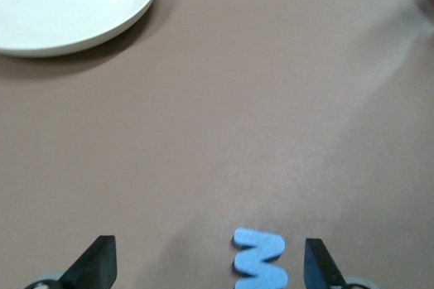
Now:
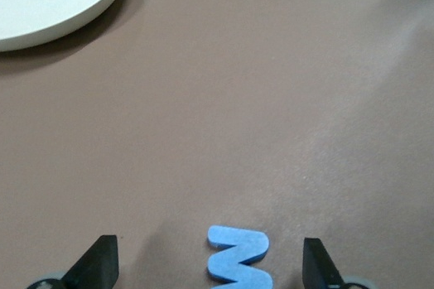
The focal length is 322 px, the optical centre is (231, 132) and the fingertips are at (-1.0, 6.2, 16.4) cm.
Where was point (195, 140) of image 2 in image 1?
[219, 150]
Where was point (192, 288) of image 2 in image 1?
[220, 281]
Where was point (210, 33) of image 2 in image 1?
[231, 50]
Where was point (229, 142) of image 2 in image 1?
[248, 154]
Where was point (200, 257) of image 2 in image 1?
[225, 255]
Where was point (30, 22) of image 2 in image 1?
[66, 29]
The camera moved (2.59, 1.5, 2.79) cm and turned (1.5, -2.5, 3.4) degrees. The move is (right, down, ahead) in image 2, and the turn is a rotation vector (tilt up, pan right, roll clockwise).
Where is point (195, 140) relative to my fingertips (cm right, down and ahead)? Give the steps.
Match in image 1: (219, 150)
Lens distortion: small
With the camera's turn undone = (219, 150) rotated by (-1.5, 2.5, -3.4) degrees = (234, 159)
Disparity in x = 234 - 195 = 39 px
Pixels from centre = 234 - 231 = 3 px
Depth = (focal length * move right - pixels from centre * move ahead) / disparity = (322 * 2.59 - 3 * 2.79) / 39 = (833.98 - 8.37) / 39 = 825.61 / 39 = 21.2 cm
Right of the camera = (x - centre x) * depth / focal length = (195 - 231) * 21.2 / 322 = -2.4 cm
Down from the camera = (y - centre y) * depth / focal length = (140 - 132) * 21.2 / 322 = 0.5 cm
From the fingertips = (right, down, depth) - fingertips = (-2.4, 0.5, 21.2) - (-1.0, 6.2, 16.4) = (-1.4, -5.7, 4.8) cm
If I closed now, would that point be between the fingertips? no
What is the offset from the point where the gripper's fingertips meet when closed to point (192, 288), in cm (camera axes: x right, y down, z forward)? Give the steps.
Match in image 1: (220, 281)
Lens distortion: small
With the camera's turn undone = (220, 281) rotated by (-1.5, 2.5, -3.4) degrees = (243, 291)
Disparity in x = 243 - 192 = 51 px
Pixels from centre = 243 - 231 = 12 px
Depth = (focal length * move right - pixels from centre * move ahead) / disparity = (322 * 2.59 - 12 * 2.79) / 51 = (833.98 - 33.48) / 51 = 800.5 / 51 = 15.7 cm
Right of the camera = (x - centre x) * depth / focal length = (192 - 231) * 15.7 / 322 = -1.9 cm
Down from the camera = (y - centre y) * depth / focal length = (288 - 132) * 15.7 / 322 = 7.6 cm
From the fingertips = (right, down, depth) - fingertips = (-1.9, 7.6, 15.7) - (-1.0, 6.2, 16.4) = (-0.9, 1.4, -0.7) cm
If I closed now, would that point be between the fingertips? maybe
